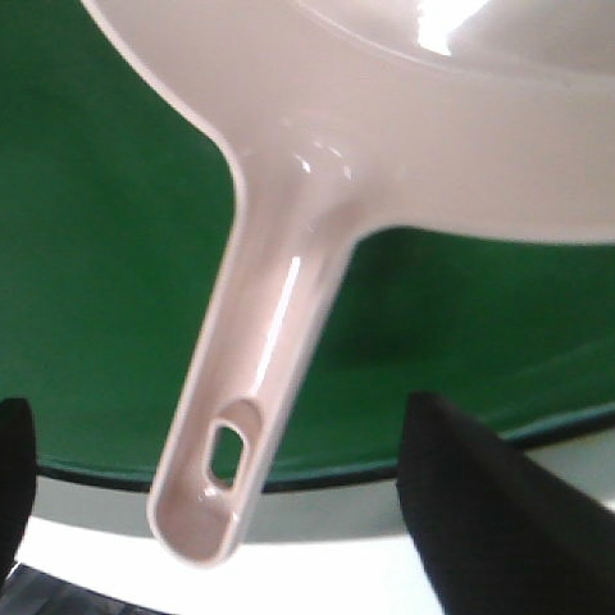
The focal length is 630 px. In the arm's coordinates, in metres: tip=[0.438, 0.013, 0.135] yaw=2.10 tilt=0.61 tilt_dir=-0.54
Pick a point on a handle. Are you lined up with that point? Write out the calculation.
Handle: at (258, 346)
Spot straight below the gripper: (314, 310)
Gap right in the picture ≈ -0.013 m
Gap up in the picture ≈ -0.016 m
Picture right, in the arm's axes = (cos(yaw), sin(yaw)) = (cos(2.10), sin(2.10)) = (-0.505, 0.863)
Picture up, in the arm's axes = (-sin(yaw), cos(yaw)) = (-0.863, -0.505)
Move = gap right × picture right + gap up × picture up = -0.013 × (-0.505, 0.863) + (-0.016) × (-0.863, -0.505) = (0.020, -0.003) m
Target = tip + move = (0.438, 0.013) + (0.020, -0.003) = (0.458, 0.010) m
Distance to move = √(0.020² + (-0.003)²) = 0.02022 m
Lined up (within 0.02 m)? 0.02022 ≥ 0.02, so no
